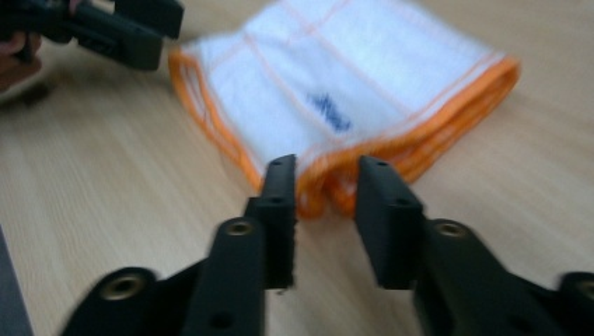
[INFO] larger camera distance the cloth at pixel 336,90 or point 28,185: Point 28,185.
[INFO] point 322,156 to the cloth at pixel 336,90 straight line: 2.5 inches.
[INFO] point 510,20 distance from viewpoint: 7.2 inches.
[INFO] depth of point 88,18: 6.0 inches.
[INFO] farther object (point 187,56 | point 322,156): Point 187,56.
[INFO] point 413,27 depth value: 6.5 inches.
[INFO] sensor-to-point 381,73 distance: 6.2 inches.
